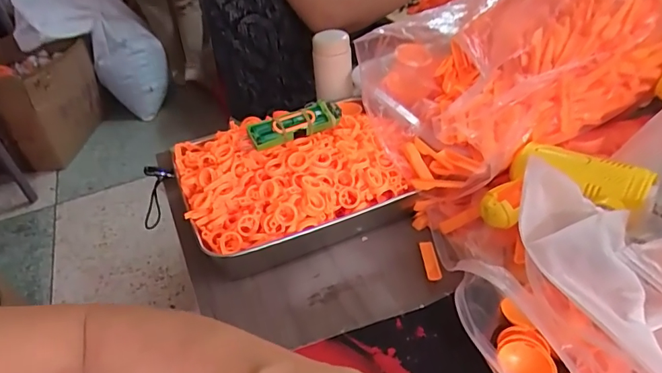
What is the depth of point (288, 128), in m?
0.541
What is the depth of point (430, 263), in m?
0.506
